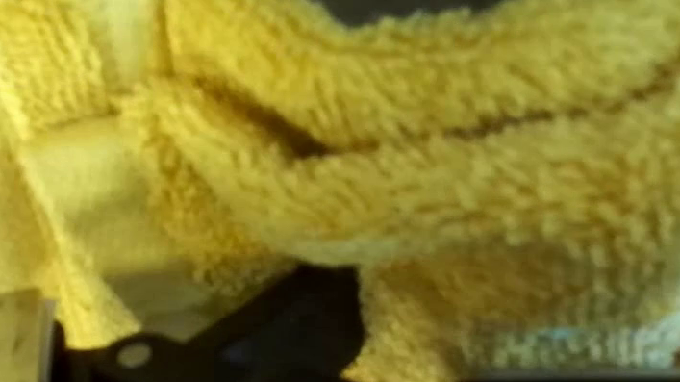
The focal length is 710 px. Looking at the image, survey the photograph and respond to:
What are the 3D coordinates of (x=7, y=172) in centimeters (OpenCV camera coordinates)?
(-5.6, -0.3, 12.3)

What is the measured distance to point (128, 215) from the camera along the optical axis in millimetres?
121

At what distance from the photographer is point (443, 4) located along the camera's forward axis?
115 millimetres

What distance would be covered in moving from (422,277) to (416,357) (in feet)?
0.053

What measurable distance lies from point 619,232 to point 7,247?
0.103 meters

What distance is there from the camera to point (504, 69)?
0.321ft

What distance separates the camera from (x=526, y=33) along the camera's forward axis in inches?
3.83

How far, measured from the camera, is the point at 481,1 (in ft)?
0.374

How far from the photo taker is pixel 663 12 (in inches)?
3.68

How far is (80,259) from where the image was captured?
0.124 metres

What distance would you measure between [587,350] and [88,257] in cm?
8.3

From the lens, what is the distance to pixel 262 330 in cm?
10.5

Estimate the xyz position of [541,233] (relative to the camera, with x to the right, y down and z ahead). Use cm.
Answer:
(2.8, 0.6, 9.8)

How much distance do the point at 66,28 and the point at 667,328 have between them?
0.320 feet

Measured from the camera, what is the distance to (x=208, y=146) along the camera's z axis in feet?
0.360

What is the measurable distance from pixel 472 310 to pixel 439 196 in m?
0.018

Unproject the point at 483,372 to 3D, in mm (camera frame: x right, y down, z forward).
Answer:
(18, 22, 88)

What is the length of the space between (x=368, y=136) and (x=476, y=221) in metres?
0.020
